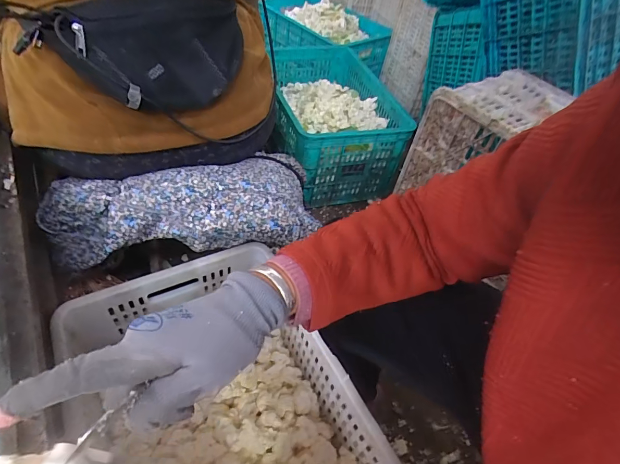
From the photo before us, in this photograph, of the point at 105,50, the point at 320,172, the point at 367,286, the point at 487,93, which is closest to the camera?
the point at 367,286

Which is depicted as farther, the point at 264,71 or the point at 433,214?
the point at 264,71

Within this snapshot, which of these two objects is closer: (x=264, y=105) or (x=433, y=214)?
(x=433, y=214)

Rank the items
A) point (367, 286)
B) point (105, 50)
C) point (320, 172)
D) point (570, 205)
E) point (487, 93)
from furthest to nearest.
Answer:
1. point (320, 172)
2. point (487, 93)
3. point (105, 50)
4. point (367, 286)
5. point (570, 205)

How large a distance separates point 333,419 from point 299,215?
34.0 cm

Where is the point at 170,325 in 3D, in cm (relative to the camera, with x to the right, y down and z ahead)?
(-8.9, 6.0, 23.3)

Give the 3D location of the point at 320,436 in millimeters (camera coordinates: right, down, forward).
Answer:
(17, 328, 586)

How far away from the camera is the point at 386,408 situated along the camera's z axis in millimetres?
775

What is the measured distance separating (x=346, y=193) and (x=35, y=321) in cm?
90.6

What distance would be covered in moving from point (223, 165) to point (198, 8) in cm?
25.3

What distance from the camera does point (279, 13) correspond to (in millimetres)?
1709

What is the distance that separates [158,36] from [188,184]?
0.689ft

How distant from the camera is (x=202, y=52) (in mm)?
506

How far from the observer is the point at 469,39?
1.057m

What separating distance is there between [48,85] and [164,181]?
0.194 metres

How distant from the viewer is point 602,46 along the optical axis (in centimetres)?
73.1

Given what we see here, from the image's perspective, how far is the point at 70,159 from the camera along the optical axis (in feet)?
1.871

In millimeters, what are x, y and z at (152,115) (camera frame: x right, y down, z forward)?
(-226, -168, 527)

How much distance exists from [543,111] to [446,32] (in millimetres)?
591

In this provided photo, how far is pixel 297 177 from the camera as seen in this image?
29.60 inches

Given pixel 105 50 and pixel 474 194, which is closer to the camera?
pixel 474 194

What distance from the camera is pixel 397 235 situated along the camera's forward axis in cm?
33.1

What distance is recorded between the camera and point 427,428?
76.6 centimetres
